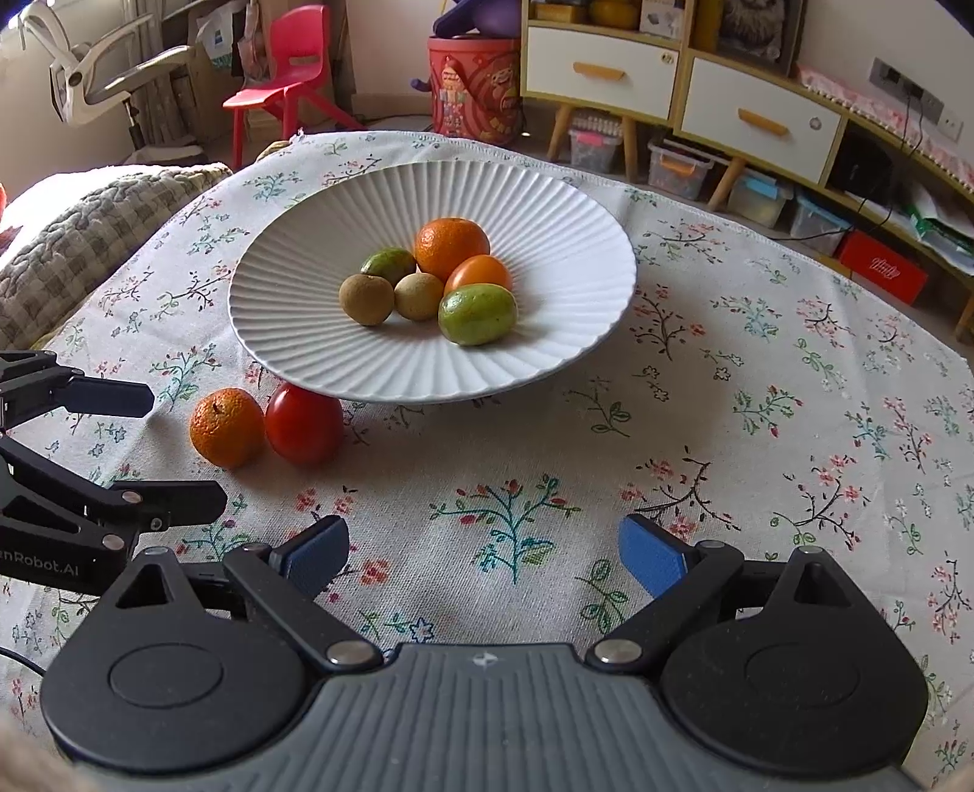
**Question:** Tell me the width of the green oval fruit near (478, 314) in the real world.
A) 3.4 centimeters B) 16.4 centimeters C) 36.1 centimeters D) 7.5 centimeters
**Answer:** A) 3.4 centimeters

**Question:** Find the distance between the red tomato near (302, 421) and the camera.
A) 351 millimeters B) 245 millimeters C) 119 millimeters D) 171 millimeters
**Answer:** D) 171 millimeters

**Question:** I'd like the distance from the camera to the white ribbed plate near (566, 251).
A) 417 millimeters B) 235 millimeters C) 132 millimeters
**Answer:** B) 235 millimeters

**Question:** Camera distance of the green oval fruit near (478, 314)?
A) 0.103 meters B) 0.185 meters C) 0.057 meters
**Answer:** B) 0.185 meters

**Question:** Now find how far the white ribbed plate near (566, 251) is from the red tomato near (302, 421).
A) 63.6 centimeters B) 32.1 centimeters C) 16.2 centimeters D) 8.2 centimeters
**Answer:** C) 16.2 centimeters

